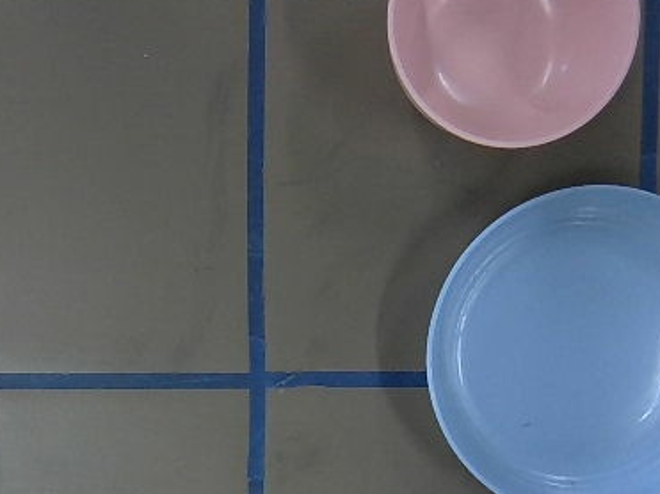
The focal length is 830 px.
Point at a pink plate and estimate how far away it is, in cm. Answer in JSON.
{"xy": [511, 9], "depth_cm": 48.8}
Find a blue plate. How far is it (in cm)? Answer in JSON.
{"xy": [595, 338], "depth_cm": 50.9}
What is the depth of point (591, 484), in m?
0.513
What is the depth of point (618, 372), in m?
0.511
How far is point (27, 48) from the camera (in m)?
0.496
